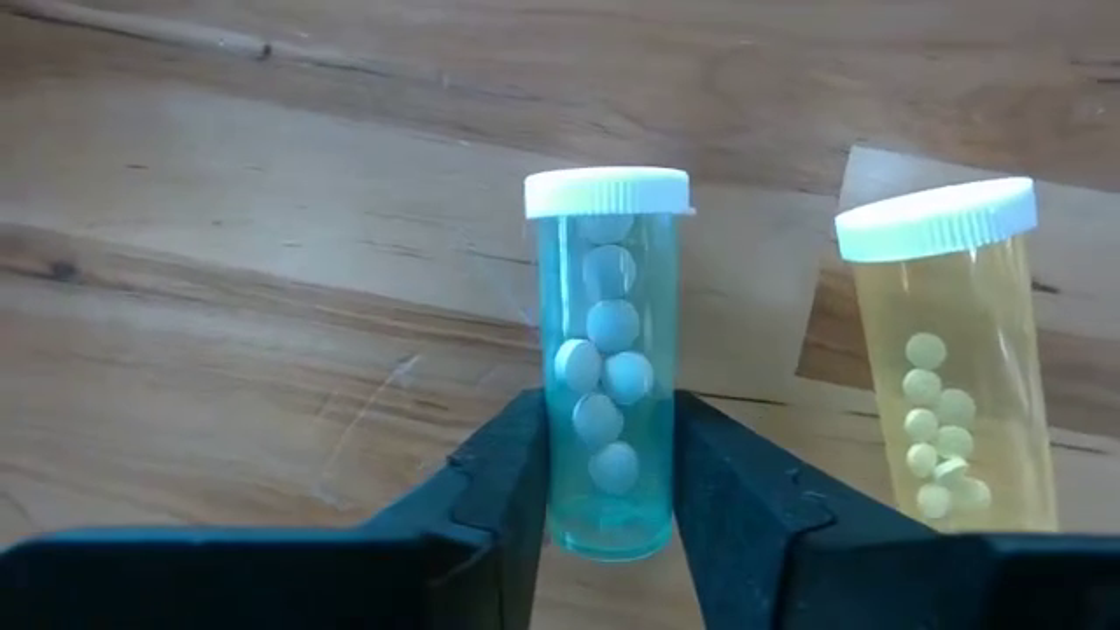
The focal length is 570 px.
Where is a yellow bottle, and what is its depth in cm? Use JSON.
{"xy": [954, 357], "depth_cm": 9.7}
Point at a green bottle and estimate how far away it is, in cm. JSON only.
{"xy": [602, 357], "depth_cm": 9.1}
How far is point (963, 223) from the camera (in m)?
0.08
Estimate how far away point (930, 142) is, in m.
0.10
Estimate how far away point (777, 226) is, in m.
0.10
